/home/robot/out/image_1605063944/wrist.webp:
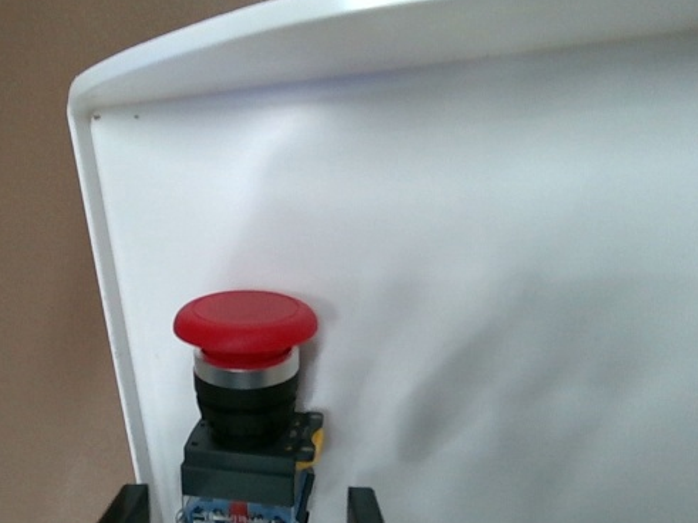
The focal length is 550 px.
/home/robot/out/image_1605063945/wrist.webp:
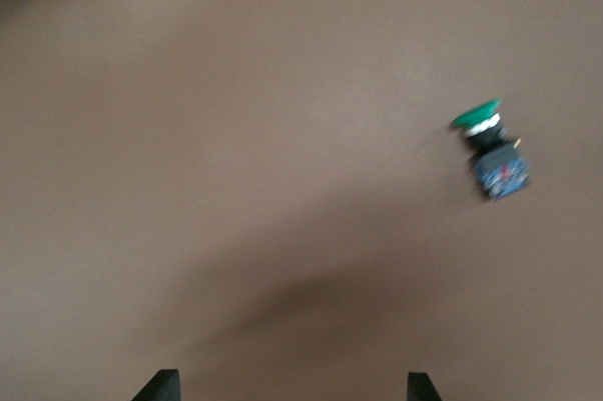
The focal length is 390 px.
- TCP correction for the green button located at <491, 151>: Right 6.1 inches / up 4.6 inches.
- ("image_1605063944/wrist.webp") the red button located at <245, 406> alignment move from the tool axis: Left 0.1 inches / up 1.1 inches.
